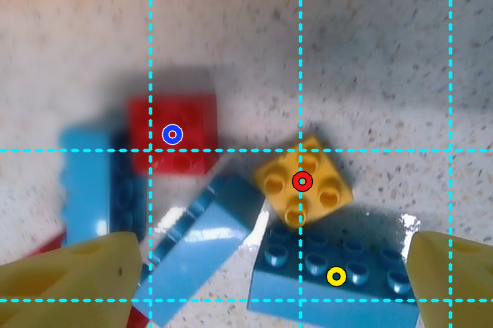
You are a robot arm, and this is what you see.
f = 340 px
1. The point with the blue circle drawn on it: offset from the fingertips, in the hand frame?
Left by 3.9 cm, up by 0.8 cm, forward by 5.1 cm
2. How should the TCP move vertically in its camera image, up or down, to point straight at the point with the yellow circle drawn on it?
Down
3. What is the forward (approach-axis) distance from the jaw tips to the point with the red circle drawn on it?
Approximately 5.0 cm
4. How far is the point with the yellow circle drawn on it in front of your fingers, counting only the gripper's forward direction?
Approximately 2.5 cm
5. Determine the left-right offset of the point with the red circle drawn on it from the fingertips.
Right by 1.3 cm
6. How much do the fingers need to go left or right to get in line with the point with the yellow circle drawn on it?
Right by 2.6 cm
